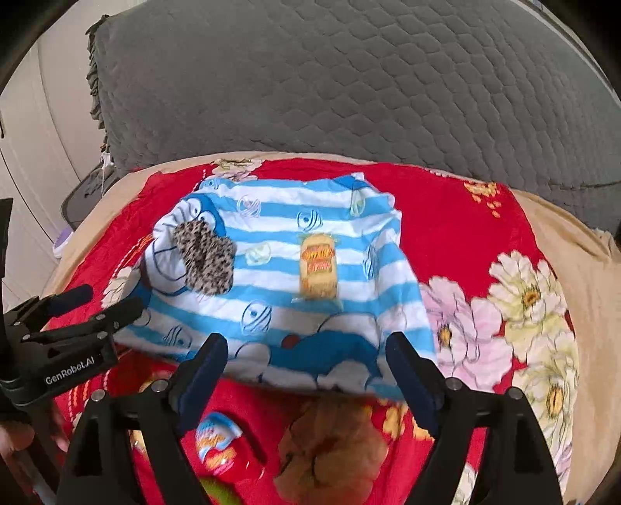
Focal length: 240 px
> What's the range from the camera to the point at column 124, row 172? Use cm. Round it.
51 centimetres
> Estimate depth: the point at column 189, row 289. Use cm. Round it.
26 centimetres
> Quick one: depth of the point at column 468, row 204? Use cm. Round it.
31 centimetres
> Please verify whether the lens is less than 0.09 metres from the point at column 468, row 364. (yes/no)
no
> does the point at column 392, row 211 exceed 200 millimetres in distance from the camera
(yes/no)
yes
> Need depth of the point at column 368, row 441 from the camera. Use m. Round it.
0.14 metres
